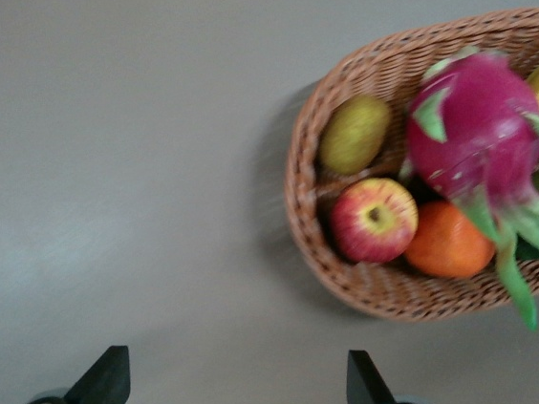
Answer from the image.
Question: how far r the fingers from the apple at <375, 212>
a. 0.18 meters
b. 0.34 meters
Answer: a.

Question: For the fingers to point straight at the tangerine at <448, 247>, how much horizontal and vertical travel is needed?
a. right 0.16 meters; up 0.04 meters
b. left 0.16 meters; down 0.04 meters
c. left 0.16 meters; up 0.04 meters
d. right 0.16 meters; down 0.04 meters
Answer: a.

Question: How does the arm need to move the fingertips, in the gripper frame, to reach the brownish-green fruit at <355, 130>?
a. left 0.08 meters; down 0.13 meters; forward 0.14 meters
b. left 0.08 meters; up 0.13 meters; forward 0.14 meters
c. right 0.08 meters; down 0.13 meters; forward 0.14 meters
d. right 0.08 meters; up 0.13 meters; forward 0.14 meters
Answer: d.

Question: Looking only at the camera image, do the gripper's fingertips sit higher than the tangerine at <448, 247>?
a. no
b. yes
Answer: a.

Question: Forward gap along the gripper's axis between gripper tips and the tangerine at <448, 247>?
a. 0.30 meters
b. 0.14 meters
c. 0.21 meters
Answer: b.

